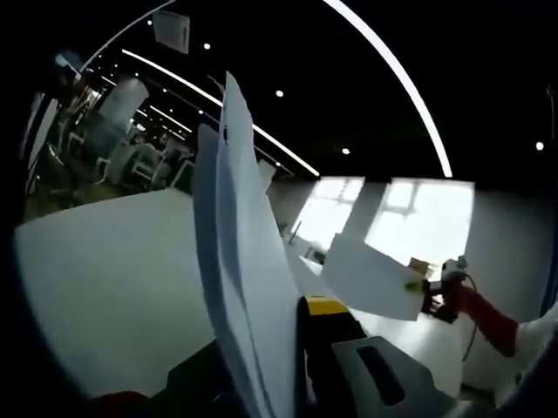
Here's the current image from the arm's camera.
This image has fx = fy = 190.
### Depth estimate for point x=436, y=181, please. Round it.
It's about 2.4 m away.

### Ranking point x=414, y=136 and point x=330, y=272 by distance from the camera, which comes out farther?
Point x=414, y=136 is the more distant one.

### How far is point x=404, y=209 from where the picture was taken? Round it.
Approximately 2.7 m.

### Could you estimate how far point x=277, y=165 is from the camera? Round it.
Depth: 6.2 m.

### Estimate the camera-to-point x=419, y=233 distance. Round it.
Looks like 2.3 m.

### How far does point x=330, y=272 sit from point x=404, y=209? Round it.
~2.8 m

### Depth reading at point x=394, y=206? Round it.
2.9 m, roughly.

